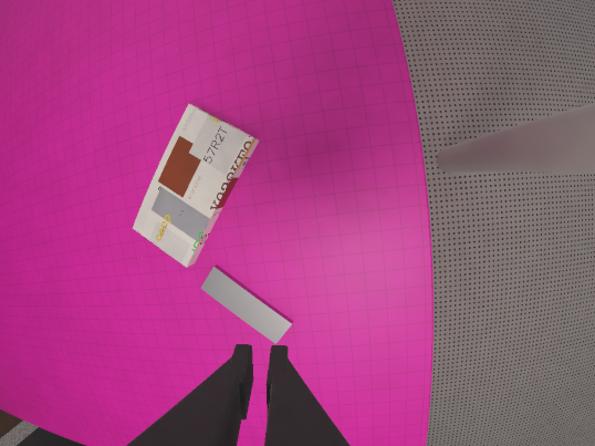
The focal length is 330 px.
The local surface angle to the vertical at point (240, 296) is 89 deg.
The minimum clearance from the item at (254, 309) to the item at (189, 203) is 0.7 inches.
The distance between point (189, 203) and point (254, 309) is 4.3 inches.
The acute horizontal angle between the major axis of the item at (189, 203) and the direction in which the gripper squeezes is 60 deg.
